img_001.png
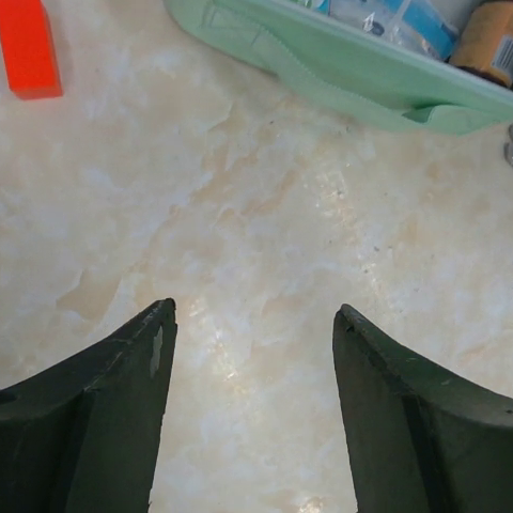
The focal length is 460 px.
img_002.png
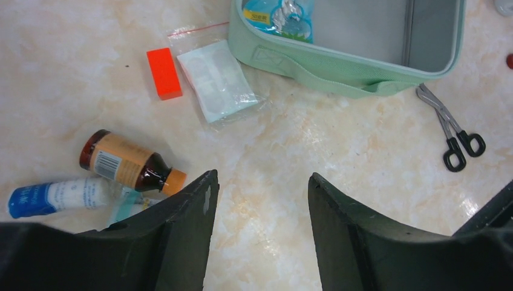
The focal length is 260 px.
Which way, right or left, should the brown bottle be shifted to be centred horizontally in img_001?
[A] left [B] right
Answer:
A
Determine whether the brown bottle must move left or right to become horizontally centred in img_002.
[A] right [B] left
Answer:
A
